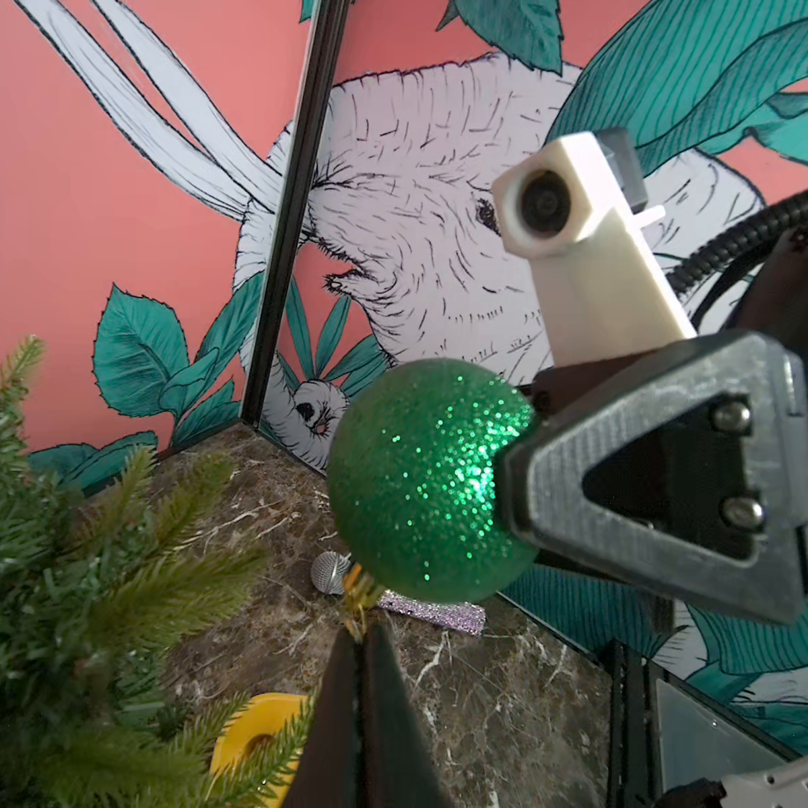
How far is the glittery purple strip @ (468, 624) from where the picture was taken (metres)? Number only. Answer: 0.614
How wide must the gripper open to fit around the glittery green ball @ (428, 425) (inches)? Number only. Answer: 1.4
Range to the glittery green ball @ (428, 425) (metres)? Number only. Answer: 0.093
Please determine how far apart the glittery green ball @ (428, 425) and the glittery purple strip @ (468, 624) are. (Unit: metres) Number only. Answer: 0.611
